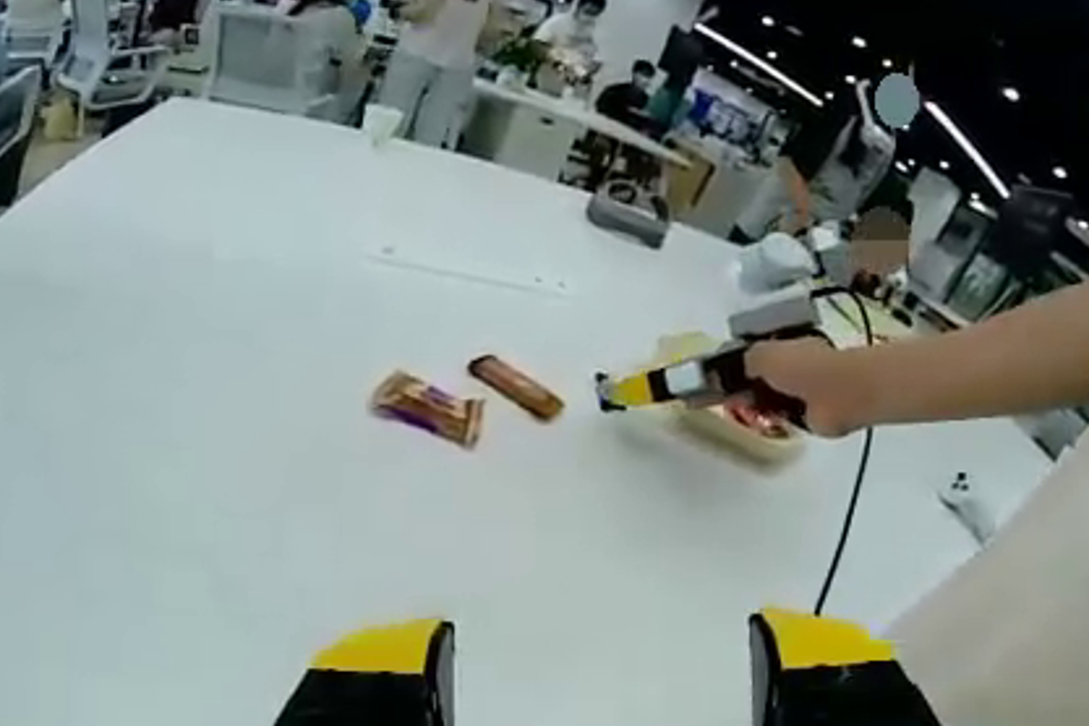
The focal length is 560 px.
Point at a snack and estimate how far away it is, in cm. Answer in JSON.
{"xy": [411, 400], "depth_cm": 41.6}
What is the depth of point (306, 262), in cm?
55.0
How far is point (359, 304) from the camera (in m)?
0.524
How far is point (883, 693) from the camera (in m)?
0.070
